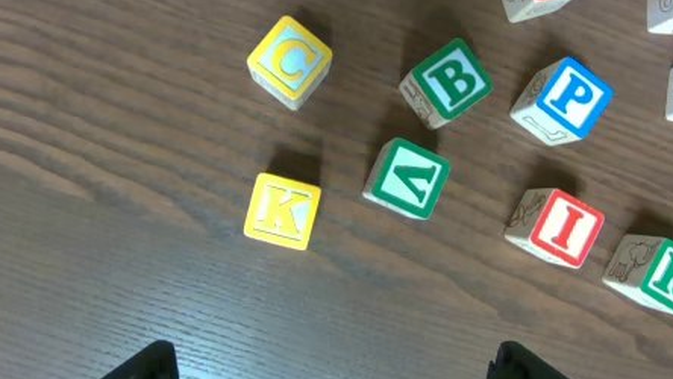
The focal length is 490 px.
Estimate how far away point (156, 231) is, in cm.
25.2
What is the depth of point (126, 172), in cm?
25.1
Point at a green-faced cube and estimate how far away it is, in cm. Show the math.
Position in the image: (410, 172)
Edges: (374, 164), (439, 193)
Size in pixels = √((439 - 374)² + (193 - 164)²) = 71 px
True size ≈ 3.3 cm
Distance = focal length × true size / size in pixels = 490 × 3.3 / 71 = 22.8 cm
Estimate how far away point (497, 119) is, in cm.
26.5
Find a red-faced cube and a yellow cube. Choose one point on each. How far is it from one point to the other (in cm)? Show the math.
Red-faced cube: pixel (555, 225), depth ≈ 23.5 cm
Yellow cube: pixel (285, 200), depth ≈ 22.6 cm
Difference in the image plane ≈ 12.9 cm
Depth difference = 23.5 - 22.6 = 0.9 cm
Total distance = √(difference in the image plane² + depth difference²) = √(12.9² + 0.9²) = 12.9 cm
